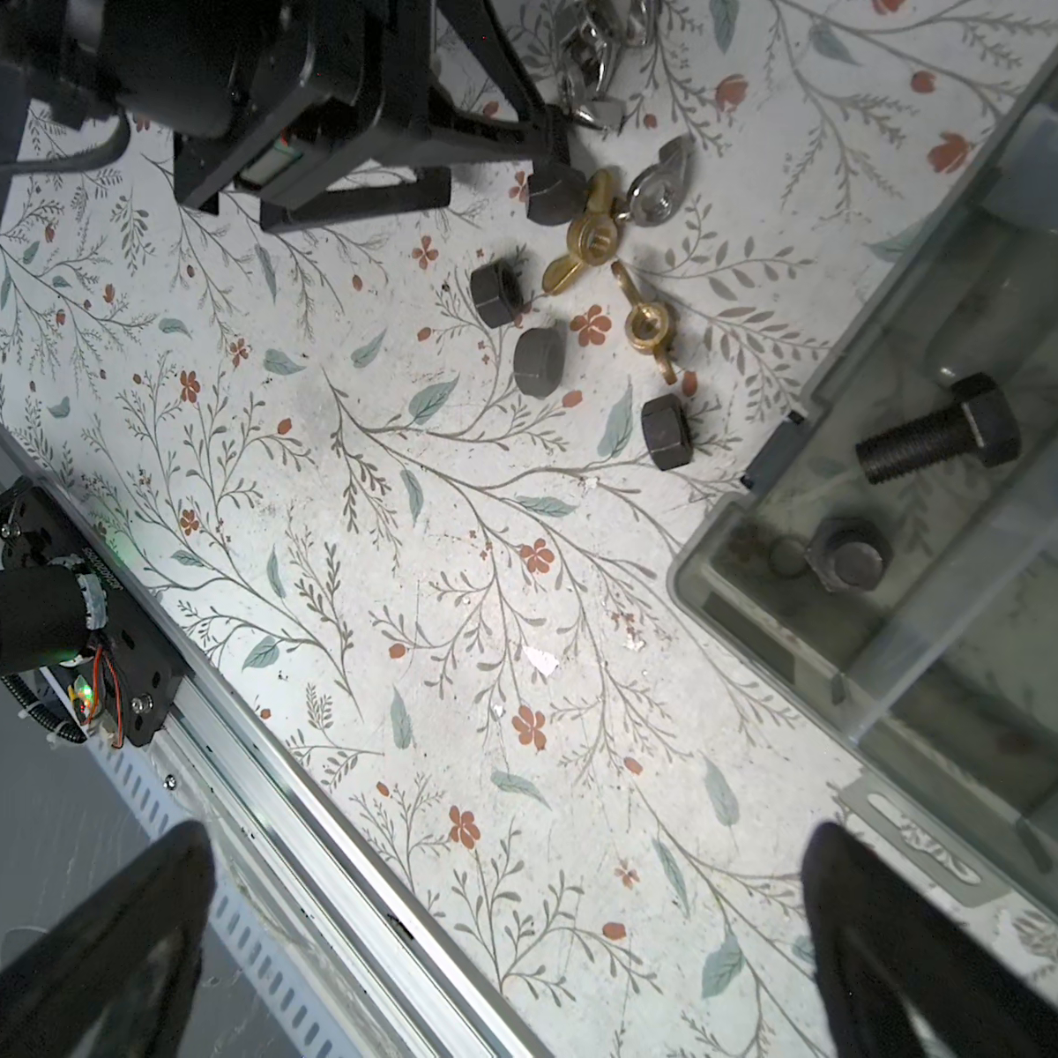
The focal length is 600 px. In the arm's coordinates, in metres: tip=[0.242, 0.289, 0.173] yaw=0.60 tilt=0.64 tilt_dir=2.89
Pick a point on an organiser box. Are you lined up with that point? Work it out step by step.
Organiser box: at (748, 540)
Where the gripper would land if lowered vertically: (681, 646)
Error right in the picture: about 0.026 m
Error up in the picture: about 0.042 m
Picture right, in the arm's axes = (cos(yaw), sin(yaw)) = (cos(0.60), sin(0.60)) = (0.825, 0.565)
Picture up, in the arm's axes = (-sin(yaw), cos(yaw)) = (-0.565, 0.825)
Move = error right * picture right + error up * picture up = 0.026 * (0.825, 0.565) + 0.042 * (-0.565, 0.825) = (-0.002, 0.049) m
Goal = tip + move = (0.242, 0.289) + (-0.002, 0.049) = (0.240, 0.338) m
Distance to move = sqrt((-0.002)^2 + 0.049^2) = 0.049 m
Lined up (within 0.02 m)? 0.049 >= 0.02, so no
